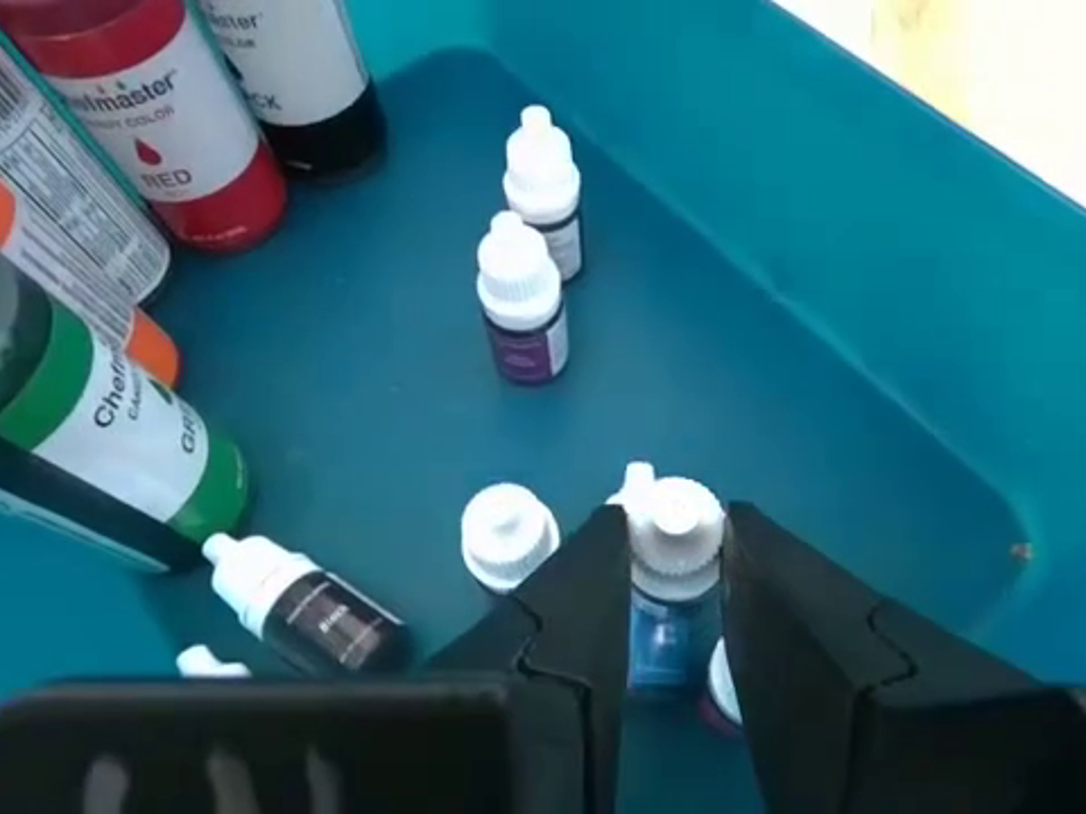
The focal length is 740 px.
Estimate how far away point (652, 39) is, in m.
0.180
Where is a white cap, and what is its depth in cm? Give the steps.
Position in the image: (510, 527)
Opposite edges: (468, 566), (539, 500)
Span in pixels = sqrt((539 - 468)**2 + (566 - 500)**2) = 97 px
Actual span ~ 1.6 cm
Depth = focal length * actual span / span in pixels = 740 * 1.6 / 97 = 12.2 cm
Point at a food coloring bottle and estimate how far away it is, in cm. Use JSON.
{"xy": [32, 421], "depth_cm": 11.1}
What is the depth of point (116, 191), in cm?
17.8
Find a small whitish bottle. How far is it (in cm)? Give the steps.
Position in the image: (541, 179)
Opposite edges: (508, 194), (580, 192)
Span in pixels = sqrt((580 - 508)**2 + (194 - 192)**2) = 72 px
Actual span ~ 1.7 cm
Depth = focal length * actual span / span in pixels = 740 * 1.7 / 72 = 17.5 cm
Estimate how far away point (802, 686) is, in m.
0.070
